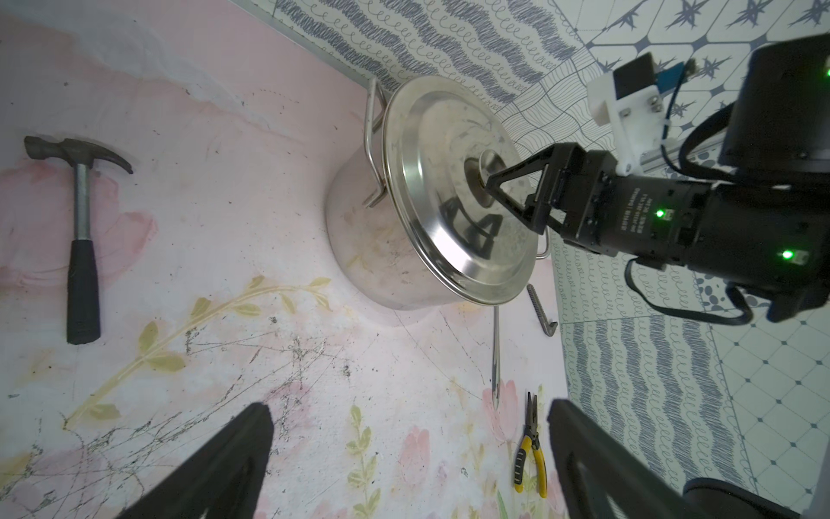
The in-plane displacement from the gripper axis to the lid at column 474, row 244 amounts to 7 cm to the right and 4 cm down.
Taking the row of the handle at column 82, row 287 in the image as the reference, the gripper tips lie below it.
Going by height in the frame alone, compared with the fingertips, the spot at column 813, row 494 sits lower.
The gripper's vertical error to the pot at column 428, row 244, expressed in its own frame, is 3 cm down.
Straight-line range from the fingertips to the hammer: 36 cm.
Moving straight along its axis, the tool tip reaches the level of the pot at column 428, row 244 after 19 cm.
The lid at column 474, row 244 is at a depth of 30 cm.
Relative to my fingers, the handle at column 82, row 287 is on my left.
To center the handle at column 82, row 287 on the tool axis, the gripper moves 27 cm to the left and 5 cm down.
